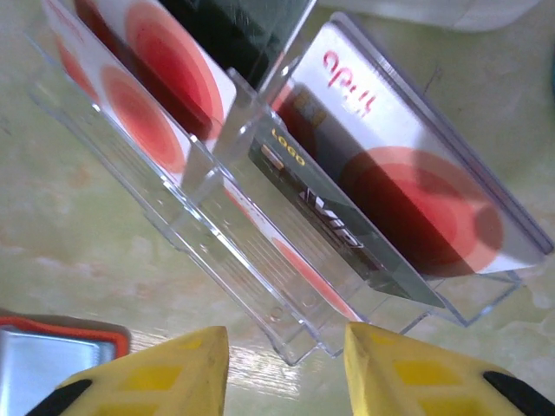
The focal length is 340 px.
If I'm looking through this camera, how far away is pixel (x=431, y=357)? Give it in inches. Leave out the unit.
2.8
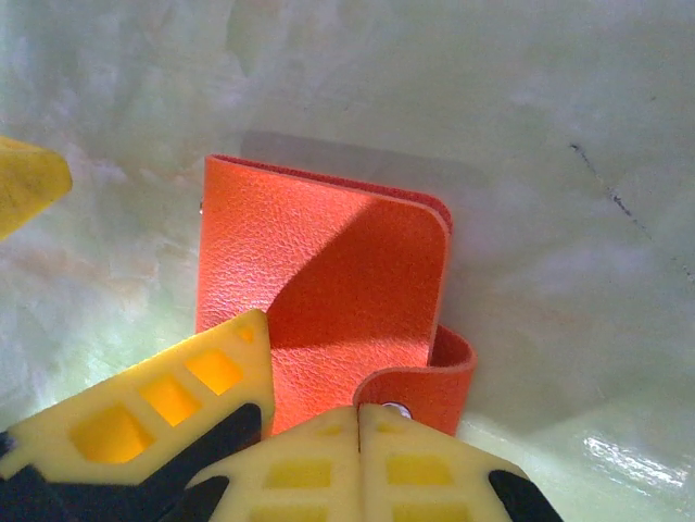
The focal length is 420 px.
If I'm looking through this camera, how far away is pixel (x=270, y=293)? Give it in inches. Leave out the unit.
4.3
